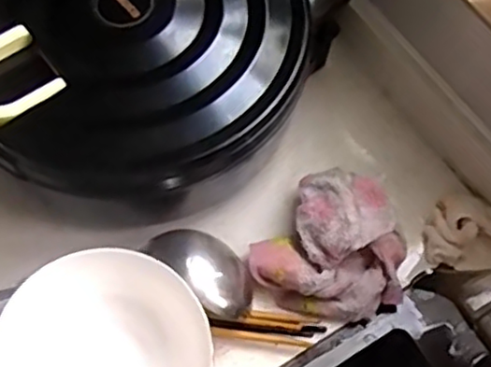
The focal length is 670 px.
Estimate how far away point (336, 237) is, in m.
0.504
